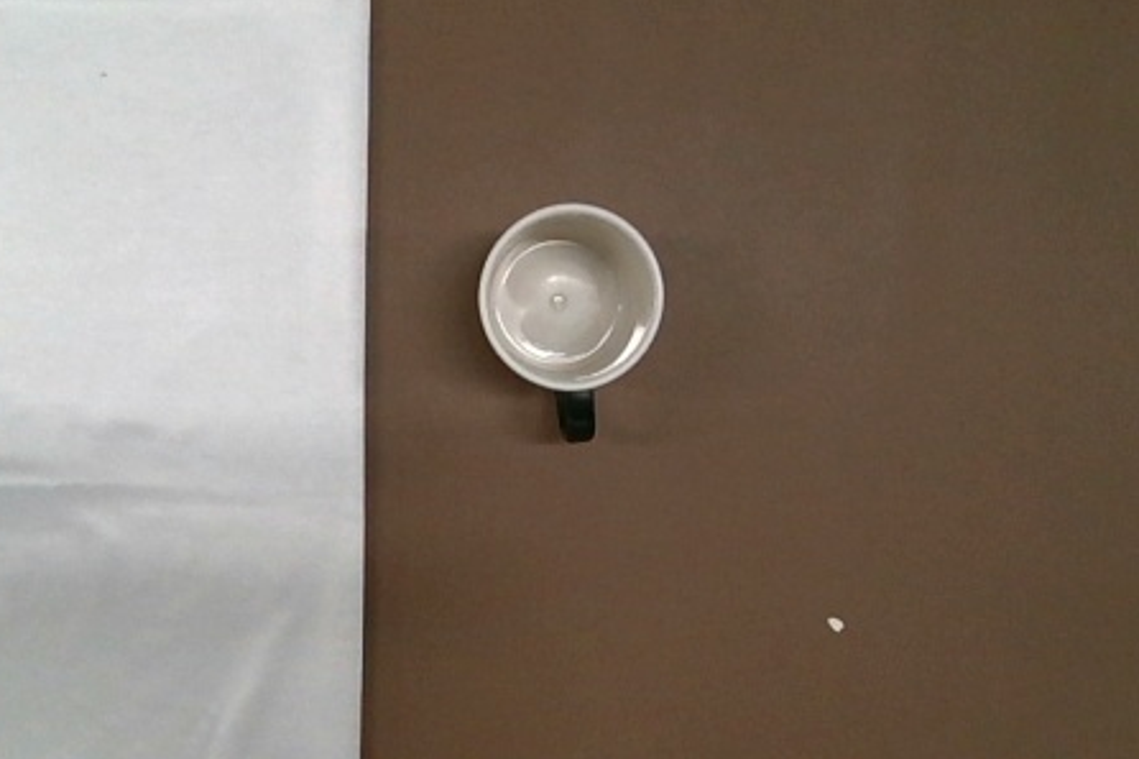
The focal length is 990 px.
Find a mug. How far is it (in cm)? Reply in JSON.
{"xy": [570, 292], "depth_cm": 58.7}
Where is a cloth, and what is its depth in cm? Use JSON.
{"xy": [3, 198], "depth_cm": 59.1}
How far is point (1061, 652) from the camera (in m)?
0.61
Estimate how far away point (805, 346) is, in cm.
59.0
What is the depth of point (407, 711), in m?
0.62
